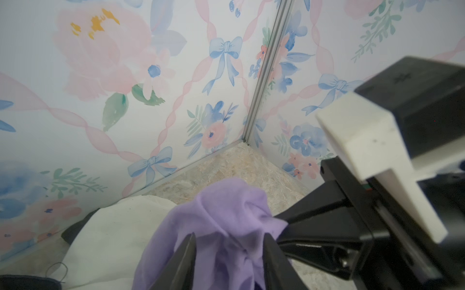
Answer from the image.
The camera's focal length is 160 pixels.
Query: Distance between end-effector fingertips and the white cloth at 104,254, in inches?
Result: ~13.5 inches
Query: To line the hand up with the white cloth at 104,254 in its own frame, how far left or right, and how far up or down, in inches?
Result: left 9.1 inches; down 8.5 inches
